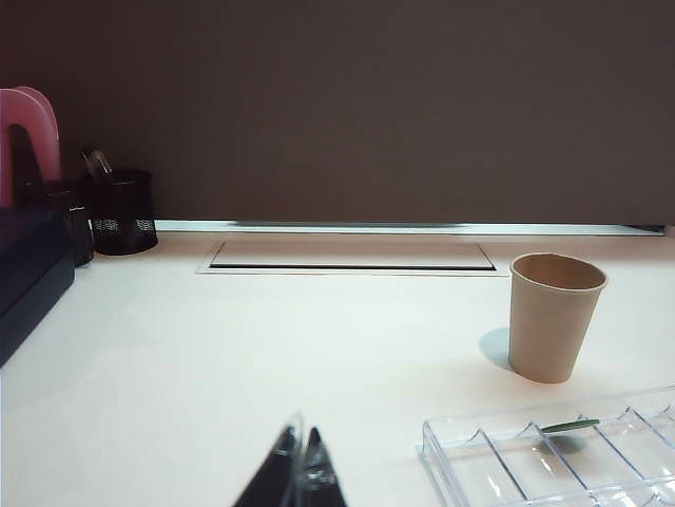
depth to the green chip at x=570, y=426 = 12.5 inches.
the paper cup at x=553, y=318 actual length = 4.3 inches.
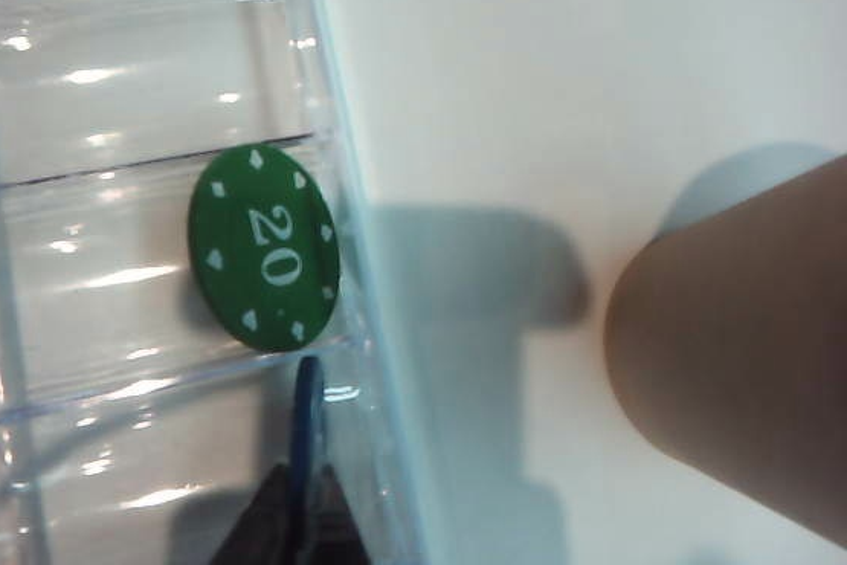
depth to the green chip at x=261, y=246 = 5.2 inches.
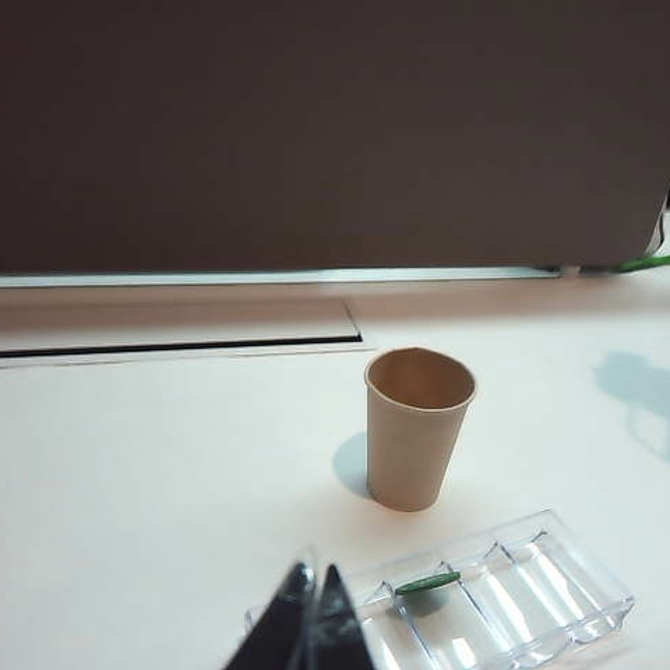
depth to the cup at x=419, y=425 = 15.0 inches.
